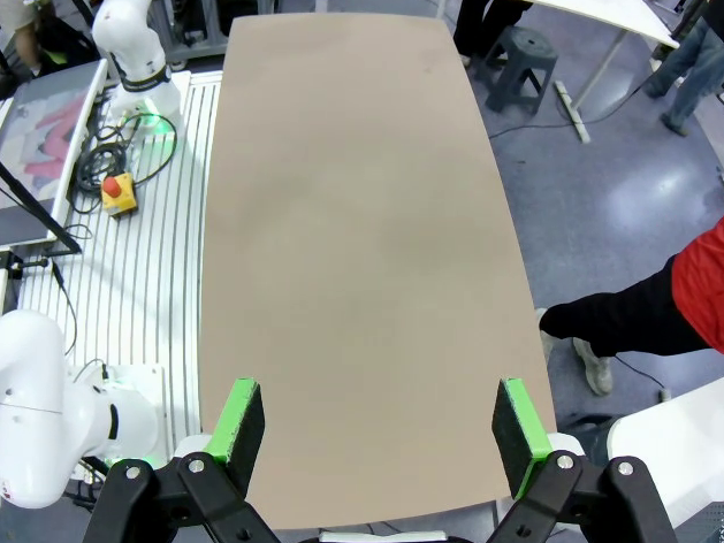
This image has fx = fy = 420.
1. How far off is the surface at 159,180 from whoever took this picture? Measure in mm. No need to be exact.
916 mm.
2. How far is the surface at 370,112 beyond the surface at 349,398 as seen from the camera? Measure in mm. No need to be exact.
224 mm.
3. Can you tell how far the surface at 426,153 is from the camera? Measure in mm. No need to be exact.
841 mm.
